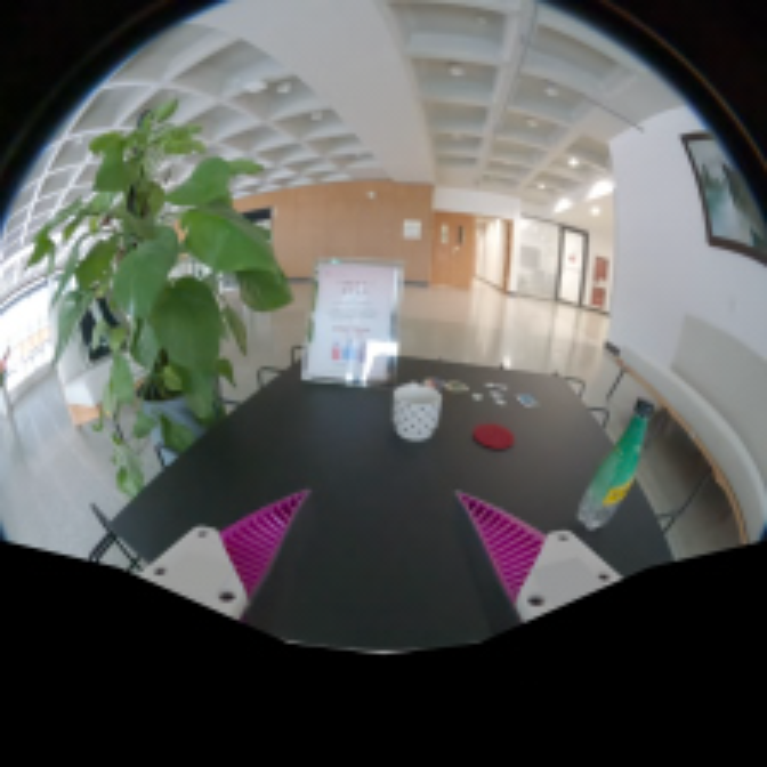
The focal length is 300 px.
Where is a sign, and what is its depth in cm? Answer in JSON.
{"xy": [354, 320], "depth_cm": 76.2}
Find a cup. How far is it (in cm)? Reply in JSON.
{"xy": [416, 412], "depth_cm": 52.8}
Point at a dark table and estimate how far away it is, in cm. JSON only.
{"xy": [344, 515], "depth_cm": 37.9}
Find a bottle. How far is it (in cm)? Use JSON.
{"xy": [618, 467], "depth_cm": 29.0}
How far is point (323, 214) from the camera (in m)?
6.561
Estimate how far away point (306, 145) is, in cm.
392.2
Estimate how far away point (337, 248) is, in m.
6.767
